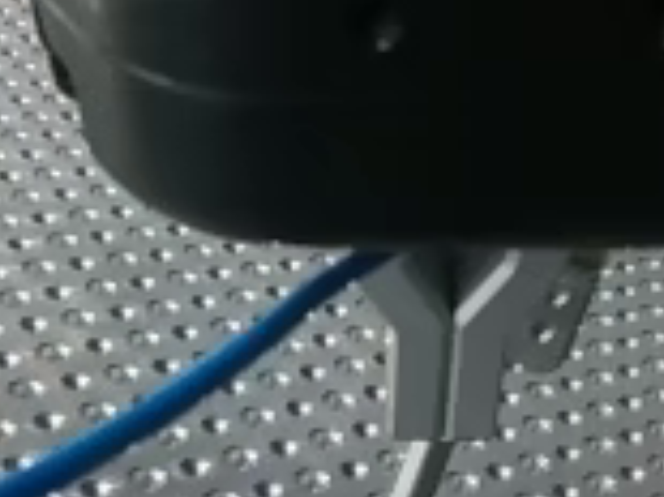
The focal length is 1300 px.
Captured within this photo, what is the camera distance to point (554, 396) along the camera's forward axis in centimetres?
40.7

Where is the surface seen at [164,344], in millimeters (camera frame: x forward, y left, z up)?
(379, 49, -28)

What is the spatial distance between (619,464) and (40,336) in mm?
174

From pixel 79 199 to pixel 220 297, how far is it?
0.224 ft

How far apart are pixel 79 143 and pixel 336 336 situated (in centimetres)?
13.5

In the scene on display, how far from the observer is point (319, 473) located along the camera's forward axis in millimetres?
345

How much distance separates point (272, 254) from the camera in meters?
0.445

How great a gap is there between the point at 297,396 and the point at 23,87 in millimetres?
204

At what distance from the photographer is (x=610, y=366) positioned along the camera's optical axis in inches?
17.13

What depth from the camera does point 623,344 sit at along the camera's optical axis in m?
0.455

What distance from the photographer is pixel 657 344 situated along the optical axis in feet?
1.496

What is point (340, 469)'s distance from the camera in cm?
34.9

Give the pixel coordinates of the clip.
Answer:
(473, 332)

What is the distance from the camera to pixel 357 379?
1.278ft

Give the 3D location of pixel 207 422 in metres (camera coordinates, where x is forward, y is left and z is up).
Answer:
(0.353, 0.034, -0.047)
